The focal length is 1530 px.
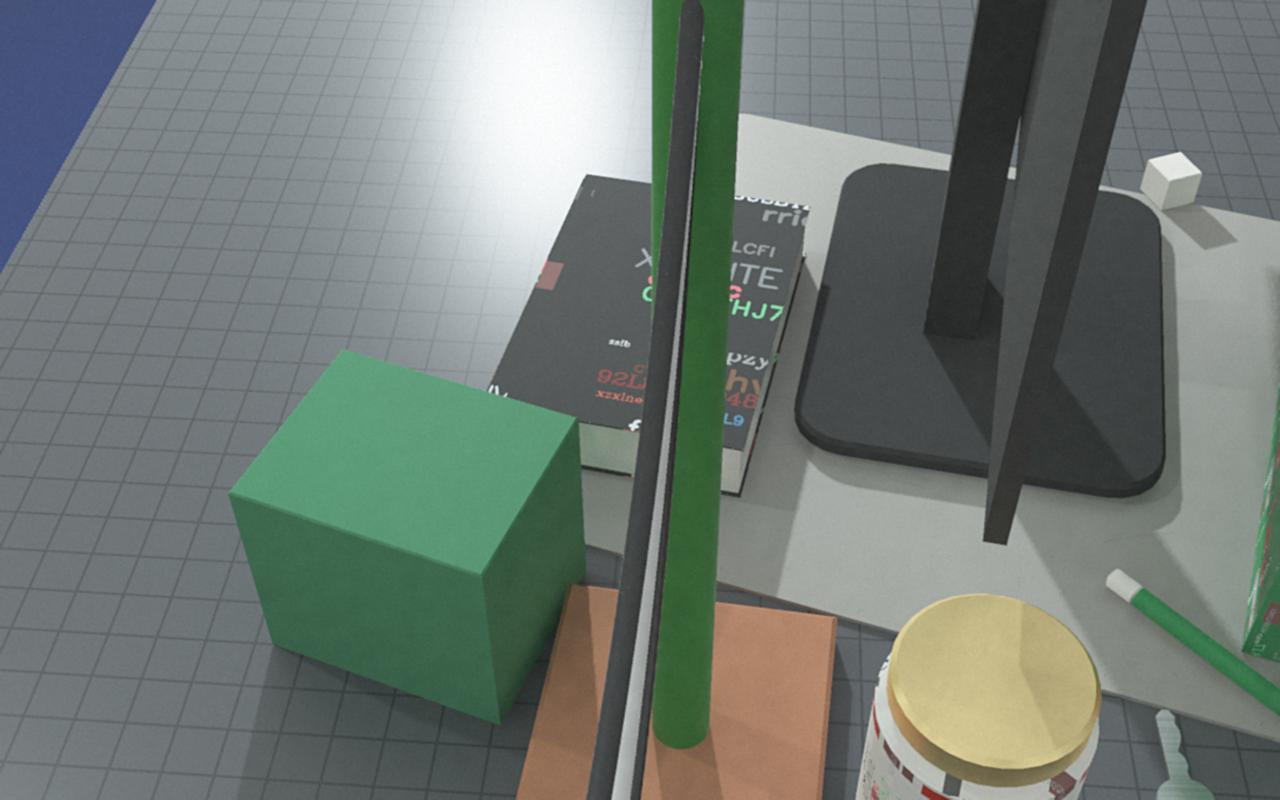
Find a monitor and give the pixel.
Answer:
(943, 345)

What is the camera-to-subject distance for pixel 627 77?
0.932m

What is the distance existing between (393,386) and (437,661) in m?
0.109

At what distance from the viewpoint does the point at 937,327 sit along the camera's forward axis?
0.747 m

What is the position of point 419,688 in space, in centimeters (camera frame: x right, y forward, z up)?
(-8.8, 61.4, -11.6)

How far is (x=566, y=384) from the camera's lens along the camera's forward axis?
2.286 feet

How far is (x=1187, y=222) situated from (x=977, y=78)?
240 millimetres

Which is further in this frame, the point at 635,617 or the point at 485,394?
the point at 485,394

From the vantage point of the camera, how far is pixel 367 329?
77.4 centimetres

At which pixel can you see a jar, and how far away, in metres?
(982, 707), 0.480 metres

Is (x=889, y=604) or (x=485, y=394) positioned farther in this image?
(x=889, y=604)

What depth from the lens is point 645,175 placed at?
0.863m

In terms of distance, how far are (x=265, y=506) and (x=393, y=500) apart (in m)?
0.047

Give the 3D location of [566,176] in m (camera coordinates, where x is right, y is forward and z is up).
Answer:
(-0.041, 0.863, 0.126)

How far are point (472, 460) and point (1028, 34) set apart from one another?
285mm

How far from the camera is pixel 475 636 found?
1.870 feet

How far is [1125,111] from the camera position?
0.904 metres

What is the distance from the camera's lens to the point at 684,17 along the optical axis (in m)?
0.358

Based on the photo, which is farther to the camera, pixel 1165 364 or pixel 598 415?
pixel 1165 364
